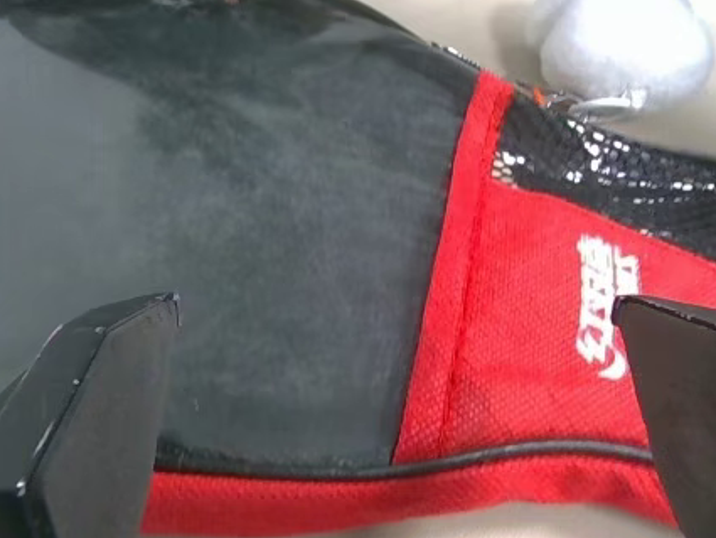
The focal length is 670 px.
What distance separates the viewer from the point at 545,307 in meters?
0.170

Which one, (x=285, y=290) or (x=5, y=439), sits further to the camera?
(x=285, y=290)

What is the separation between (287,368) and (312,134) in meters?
0.079

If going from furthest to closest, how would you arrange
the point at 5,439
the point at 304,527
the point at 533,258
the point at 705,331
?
the point at 533,258, the point at 304,527, the point at 705,331, the point at 5,439

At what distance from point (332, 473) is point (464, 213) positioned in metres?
0.084

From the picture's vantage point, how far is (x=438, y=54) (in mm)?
226

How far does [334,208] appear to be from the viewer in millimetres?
180

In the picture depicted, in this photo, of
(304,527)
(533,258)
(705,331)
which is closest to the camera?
(705,331)

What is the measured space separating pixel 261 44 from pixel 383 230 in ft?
0.269

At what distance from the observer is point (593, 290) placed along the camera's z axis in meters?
0.177

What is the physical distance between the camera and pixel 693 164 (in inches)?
8.46

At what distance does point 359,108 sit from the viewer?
0.208 metres

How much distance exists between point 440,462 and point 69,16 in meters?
0.168

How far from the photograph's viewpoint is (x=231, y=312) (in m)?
0.154

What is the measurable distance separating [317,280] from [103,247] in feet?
0.170

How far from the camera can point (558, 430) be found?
0.484ft

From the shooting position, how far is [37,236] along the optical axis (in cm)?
15.3

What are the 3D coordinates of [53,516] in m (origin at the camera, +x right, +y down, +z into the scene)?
(-0.028, 0.023, 0.061)

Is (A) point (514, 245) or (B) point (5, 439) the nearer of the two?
(B) point (5, 439)

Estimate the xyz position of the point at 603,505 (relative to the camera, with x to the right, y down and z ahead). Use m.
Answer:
(0.056, 0.053, 0.151)

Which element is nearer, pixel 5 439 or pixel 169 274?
pixel 5 439

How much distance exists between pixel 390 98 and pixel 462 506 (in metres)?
0.128

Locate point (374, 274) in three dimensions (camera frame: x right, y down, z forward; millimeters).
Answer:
(4, 1, 169)
